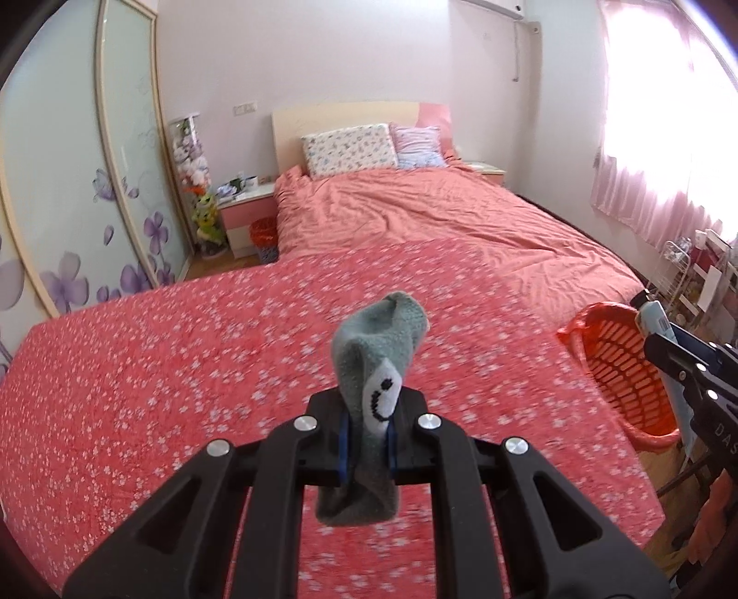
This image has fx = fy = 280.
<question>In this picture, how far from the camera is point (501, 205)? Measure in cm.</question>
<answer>135.4</answer>
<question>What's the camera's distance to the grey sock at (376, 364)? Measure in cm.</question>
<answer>8.6</answer>
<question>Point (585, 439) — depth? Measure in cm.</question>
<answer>19.2</answer>
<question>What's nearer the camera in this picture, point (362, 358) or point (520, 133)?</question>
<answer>point (362, 358)</answer>
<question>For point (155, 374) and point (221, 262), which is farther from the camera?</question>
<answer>point (221, 262)</answer>
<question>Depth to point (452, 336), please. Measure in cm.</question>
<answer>31.8</answer>
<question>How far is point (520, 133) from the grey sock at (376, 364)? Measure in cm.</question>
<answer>320.6</answer>
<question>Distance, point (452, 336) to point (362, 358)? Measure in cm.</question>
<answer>25.1</answer>
